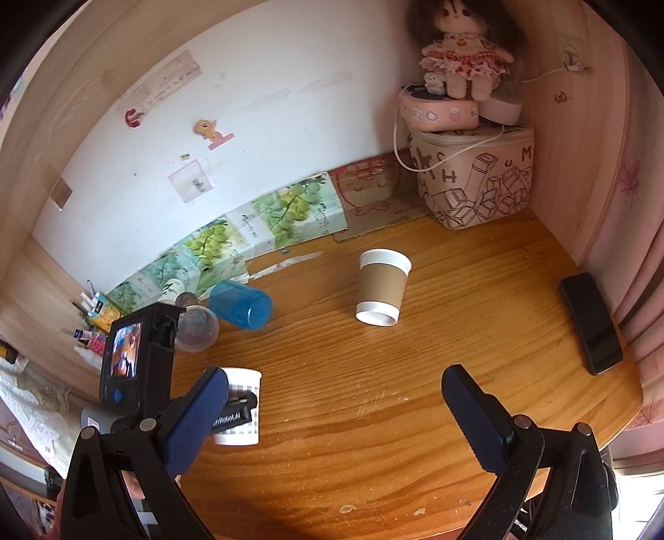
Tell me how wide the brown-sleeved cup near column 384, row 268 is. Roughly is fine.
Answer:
2 inches
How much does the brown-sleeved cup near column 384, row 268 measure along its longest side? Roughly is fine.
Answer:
4 inches
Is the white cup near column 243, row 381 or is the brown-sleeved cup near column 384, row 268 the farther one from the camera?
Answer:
the brown-sleeved cup
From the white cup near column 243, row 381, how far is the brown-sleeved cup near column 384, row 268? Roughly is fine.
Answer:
8 inches
